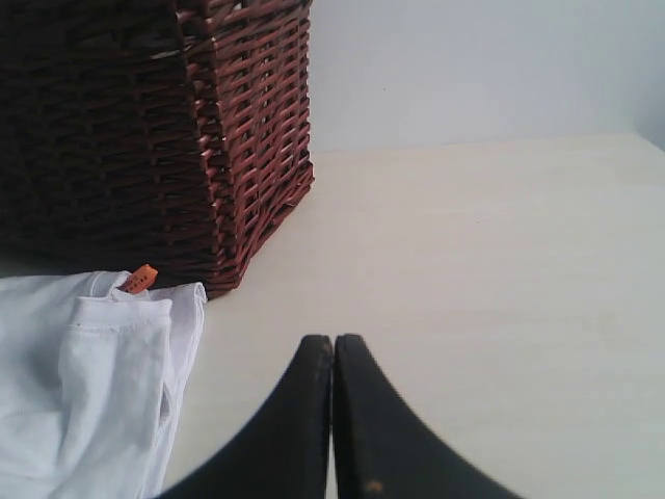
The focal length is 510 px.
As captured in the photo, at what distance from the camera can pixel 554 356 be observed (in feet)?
1.199

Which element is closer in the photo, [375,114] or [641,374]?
[641,374]

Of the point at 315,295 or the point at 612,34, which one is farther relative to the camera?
the point at 612,34

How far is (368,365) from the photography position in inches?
3.95

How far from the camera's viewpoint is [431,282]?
441 mm

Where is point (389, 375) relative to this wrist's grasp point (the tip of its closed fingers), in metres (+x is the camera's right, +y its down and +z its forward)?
(0.038, 0.067, 0.234)

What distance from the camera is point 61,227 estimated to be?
42.7 cm

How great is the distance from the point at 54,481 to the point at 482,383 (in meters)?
0.268

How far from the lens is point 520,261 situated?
0.461 metres

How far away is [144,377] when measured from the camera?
32.8 centimetres

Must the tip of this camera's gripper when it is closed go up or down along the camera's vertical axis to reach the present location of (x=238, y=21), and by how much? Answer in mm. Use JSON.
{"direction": "up", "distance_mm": 175}

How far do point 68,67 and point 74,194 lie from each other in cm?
10.7

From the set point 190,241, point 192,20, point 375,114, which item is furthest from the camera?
point 375,114

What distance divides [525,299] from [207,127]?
0.281 m

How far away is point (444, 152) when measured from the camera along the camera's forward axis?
2.194 ft

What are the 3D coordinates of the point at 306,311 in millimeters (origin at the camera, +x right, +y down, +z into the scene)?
(-20, 65, 414)

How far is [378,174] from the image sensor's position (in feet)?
2.031

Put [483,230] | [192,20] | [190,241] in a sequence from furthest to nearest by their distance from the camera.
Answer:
[483,230] → [190,241] → [192,20]

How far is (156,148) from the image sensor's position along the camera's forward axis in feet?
1.185

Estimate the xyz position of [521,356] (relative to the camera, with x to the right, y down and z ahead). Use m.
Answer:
(0.135, 0.089, 0.366)

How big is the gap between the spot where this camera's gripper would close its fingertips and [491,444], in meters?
0.230

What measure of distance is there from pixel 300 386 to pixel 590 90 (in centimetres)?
69.6

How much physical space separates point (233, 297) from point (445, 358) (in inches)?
7.04

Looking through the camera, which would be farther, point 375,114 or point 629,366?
point 375,114

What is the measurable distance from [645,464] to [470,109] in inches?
18.57

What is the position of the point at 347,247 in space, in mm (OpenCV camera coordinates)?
(16, 17, 489)

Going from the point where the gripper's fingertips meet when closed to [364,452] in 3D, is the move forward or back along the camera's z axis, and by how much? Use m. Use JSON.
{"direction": "back", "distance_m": 0.046}
